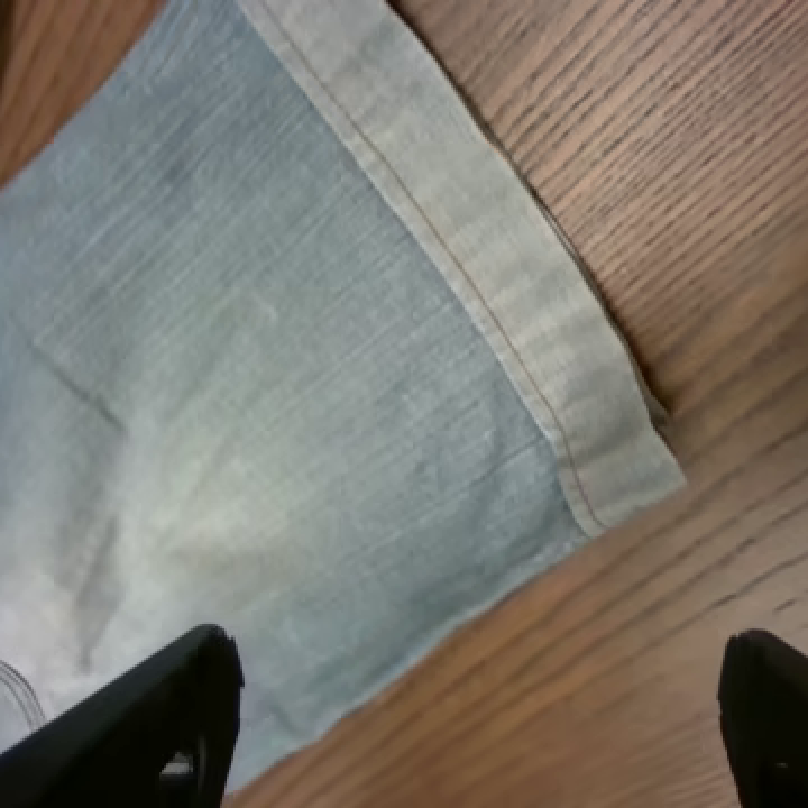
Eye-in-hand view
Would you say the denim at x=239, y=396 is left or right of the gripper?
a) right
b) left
b
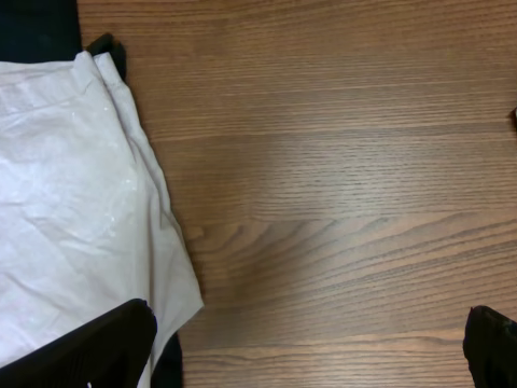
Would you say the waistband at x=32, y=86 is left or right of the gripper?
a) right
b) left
b
